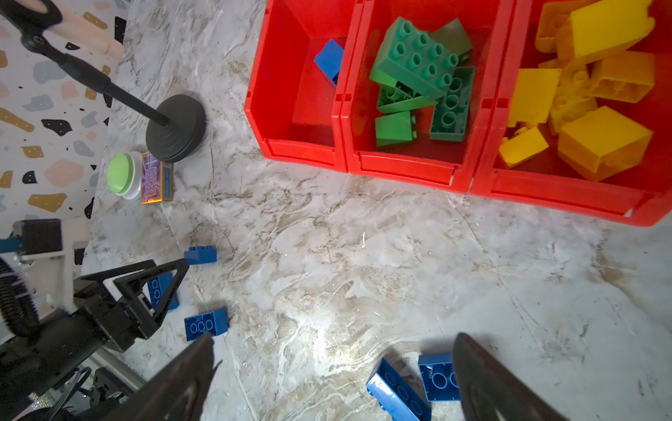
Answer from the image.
the yellow bricks at 600,144 depth ... 180 mm
nearest pick (the point at 213,183, the point at 441,65) ... the point at 441,65
measured depth of the point at 493,73 ... 180 mm
